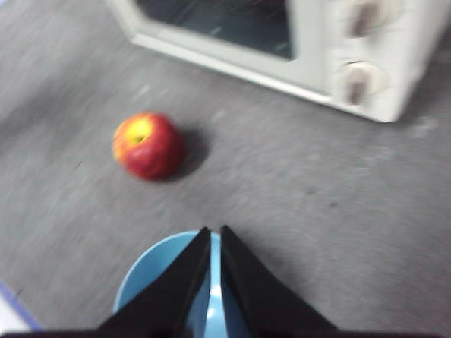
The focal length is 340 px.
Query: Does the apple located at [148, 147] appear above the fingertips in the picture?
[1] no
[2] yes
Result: [2] yes
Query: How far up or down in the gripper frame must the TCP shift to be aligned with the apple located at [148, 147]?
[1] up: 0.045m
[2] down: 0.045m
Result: [2] down: 0.045m
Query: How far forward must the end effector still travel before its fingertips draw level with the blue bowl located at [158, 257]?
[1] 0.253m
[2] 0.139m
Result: [2] 0.139m
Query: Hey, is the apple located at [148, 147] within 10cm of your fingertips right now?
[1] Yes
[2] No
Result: [2] No
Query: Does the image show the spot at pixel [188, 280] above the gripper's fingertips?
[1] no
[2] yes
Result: [1] no
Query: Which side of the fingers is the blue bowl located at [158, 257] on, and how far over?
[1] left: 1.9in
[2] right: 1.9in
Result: [1] left: 1.9in
